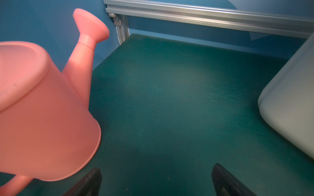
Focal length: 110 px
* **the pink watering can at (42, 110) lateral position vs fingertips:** Left 3 in
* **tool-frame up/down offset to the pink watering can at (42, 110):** Up 2 in
